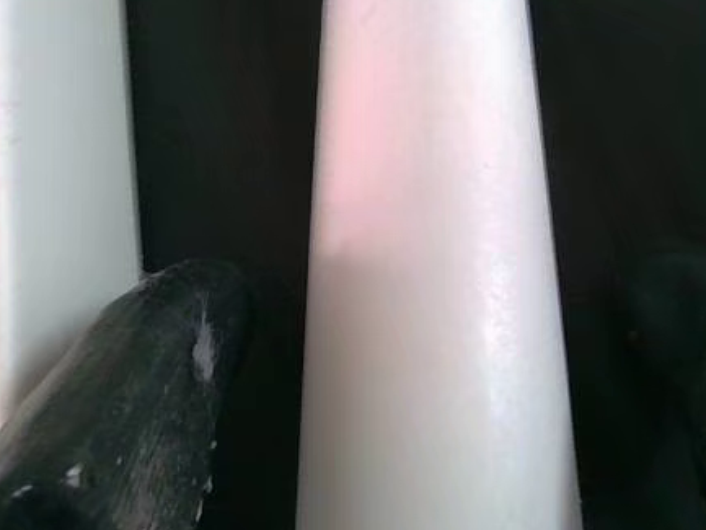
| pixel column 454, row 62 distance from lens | 0.089 meters. |
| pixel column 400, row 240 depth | 0.086 meters. |
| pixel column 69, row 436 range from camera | 0.060 meters. |
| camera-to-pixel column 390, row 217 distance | 0.087 meters. |
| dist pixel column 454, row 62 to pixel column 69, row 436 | 0.065 meters. |
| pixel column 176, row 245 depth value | 0.111 meters. |
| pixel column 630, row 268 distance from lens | 0.089 meters. |
